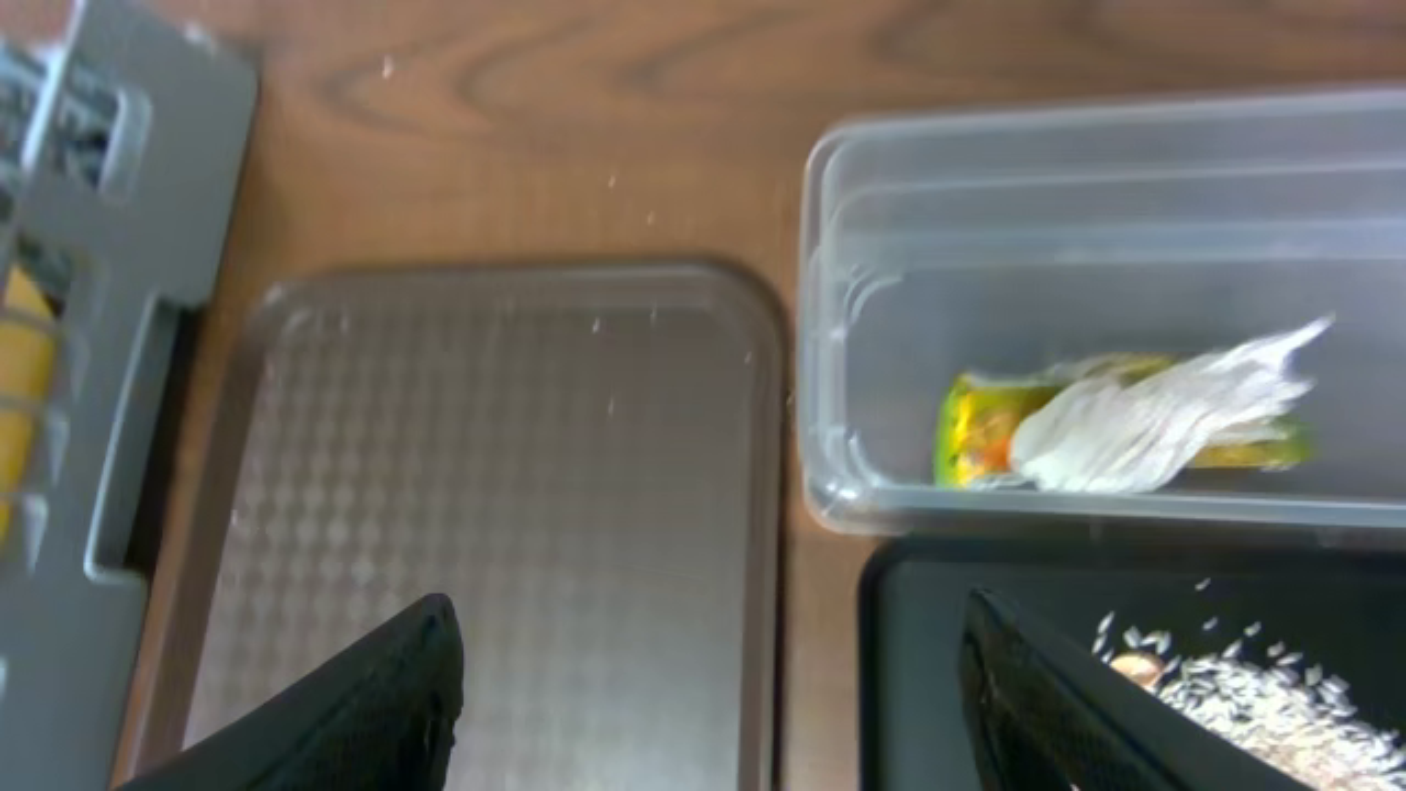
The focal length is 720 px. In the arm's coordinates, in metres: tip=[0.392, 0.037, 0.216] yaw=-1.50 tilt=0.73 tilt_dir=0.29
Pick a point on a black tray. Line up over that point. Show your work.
Black tray: pixel (1321, 596)
Spot straight below the gripper: (796, 615)
Error right in the image ≈ 0.202 m
Error up in the image ≈ 0.010 m
Image right, in the arm's axes = (cos(yaw), sin(yaw)) = (cos(-1.50), sin(-1.50)) = (0.071, -0.997)
Image up, in the arm's axes = (-sin(yaw), cos(yaw)) = (0.997, 0.071)
Move = error right × image right + error up × image up = 0.202 × (0.071, -0.997) + 0.010 × (0.997, 0.071) = (0.024, -0.201) m
Goal = tip + move = (0.392, 0.037) + (0.024, -0.201) = (0.416, -0.164) m
Distance to move = √(0.024² + (-0.201)²) = 0.202 m
Lined up before moving (within 0.02 m)? 0.202 ≥ 0.02, so no
